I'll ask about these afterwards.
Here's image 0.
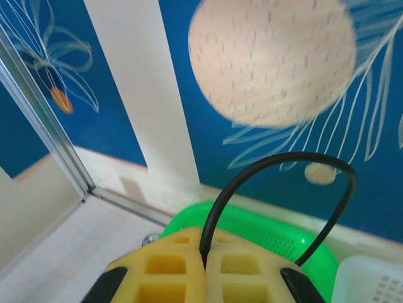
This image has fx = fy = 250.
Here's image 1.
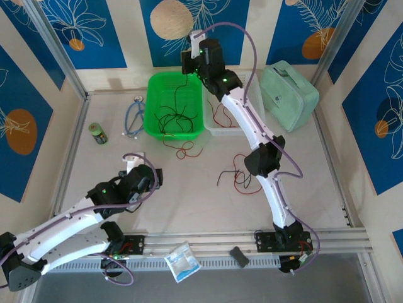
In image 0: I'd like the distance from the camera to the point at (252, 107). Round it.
~29 cm.

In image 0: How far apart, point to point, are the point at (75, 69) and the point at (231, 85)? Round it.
~29 cm.

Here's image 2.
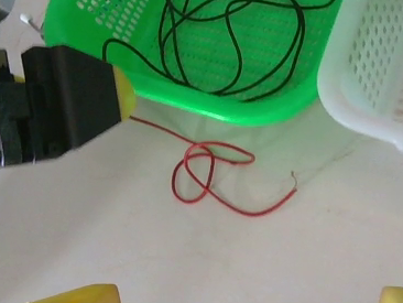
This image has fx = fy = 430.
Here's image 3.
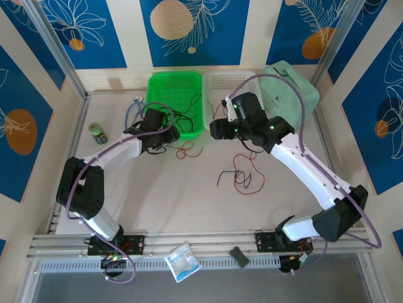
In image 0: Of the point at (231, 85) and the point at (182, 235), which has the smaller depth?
The point at (182, 235).

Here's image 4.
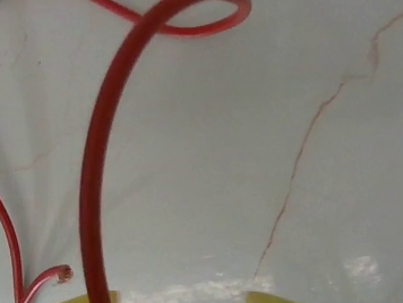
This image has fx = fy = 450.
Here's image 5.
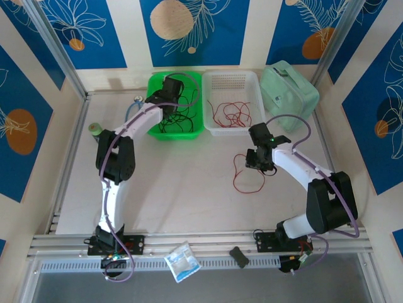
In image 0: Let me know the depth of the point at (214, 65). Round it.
~29 cm.

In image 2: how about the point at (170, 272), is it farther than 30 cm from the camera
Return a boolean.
True

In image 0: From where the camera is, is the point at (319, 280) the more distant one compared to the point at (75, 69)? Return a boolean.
False

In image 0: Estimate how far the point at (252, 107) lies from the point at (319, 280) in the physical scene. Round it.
~26 cm.

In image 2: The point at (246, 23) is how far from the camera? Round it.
~43 cm.

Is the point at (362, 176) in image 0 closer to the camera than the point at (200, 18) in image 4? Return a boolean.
False

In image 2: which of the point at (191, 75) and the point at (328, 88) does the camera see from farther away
The point at (191, 75).

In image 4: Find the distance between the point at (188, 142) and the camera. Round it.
~14 cm.

